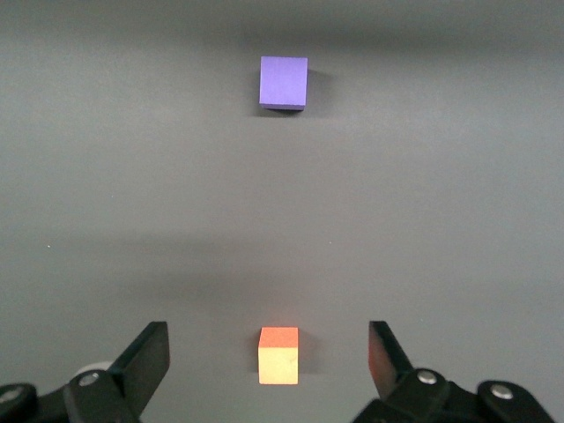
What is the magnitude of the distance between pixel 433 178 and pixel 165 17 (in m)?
0.459

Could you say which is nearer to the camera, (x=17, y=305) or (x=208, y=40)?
(x=208, y=40)

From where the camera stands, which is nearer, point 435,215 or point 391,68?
point 391,68

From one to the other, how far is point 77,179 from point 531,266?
0.730 meters

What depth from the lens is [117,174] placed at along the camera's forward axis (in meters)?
0.530

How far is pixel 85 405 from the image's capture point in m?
0.096

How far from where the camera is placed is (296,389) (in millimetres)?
586

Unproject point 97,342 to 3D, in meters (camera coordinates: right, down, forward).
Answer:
(-0.322, 0.223, 0.583)

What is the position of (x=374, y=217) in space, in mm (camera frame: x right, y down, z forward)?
(139, 7, 528)

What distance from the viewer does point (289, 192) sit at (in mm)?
525

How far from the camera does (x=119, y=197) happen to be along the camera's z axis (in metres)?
0.536

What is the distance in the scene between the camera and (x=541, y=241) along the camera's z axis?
52.5cm

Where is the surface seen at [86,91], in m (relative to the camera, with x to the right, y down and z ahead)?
(-0.297, -0.183, 0.509)

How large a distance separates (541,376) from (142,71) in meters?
0.804

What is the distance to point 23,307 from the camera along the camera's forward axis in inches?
22.69

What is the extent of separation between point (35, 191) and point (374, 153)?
537mm

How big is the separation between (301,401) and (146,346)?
54.2 centimetres

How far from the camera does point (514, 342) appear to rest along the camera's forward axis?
556mm

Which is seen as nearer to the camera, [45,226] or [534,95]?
[534,95]

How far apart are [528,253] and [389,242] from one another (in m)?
0.218

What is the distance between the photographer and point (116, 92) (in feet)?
1.665
